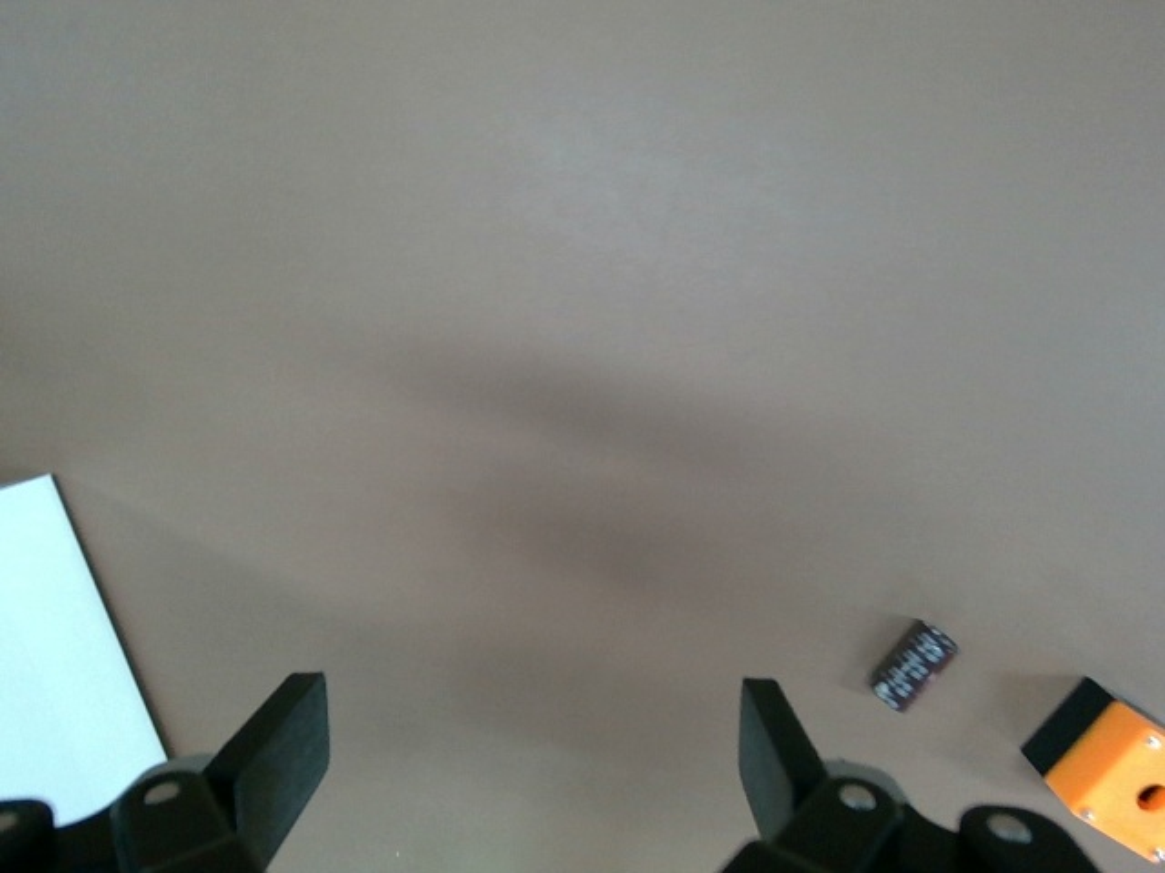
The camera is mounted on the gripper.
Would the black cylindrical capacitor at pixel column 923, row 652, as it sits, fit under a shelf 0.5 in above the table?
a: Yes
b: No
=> b
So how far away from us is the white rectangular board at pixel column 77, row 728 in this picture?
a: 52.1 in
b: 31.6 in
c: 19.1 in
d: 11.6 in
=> c
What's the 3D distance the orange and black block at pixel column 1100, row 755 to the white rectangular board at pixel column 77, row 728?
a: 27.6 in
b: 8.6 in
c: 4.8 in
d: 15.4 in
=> a
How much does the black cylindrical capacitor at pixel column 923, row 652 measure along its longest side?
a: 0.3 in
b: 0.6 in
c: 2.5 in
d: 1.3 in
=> c
